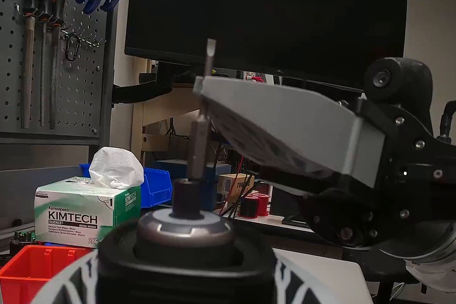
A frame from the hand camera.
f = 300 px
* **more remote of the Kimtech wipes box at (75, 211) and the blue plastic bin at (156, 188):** the blue plastic bin
